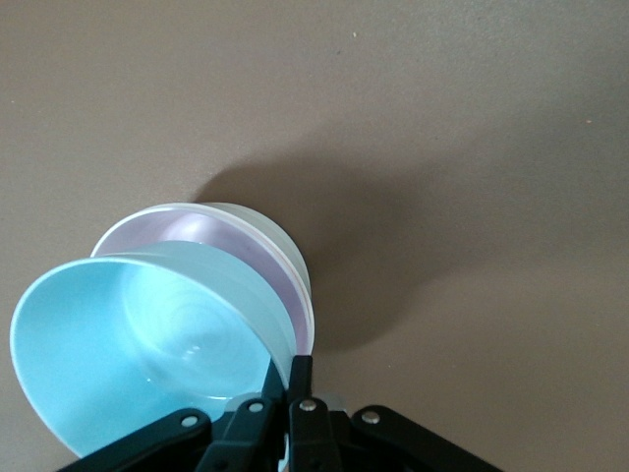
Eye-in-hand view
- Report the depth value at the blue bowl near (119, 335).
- Approximately 18.3 centimeters.
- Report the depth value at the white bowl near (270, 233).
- Approximately 20.6 centimeters.
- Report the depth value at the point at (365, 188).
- Approximately 20.2 centimeters.
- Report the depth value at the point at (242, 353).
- Approximately 18.4 centimeters.
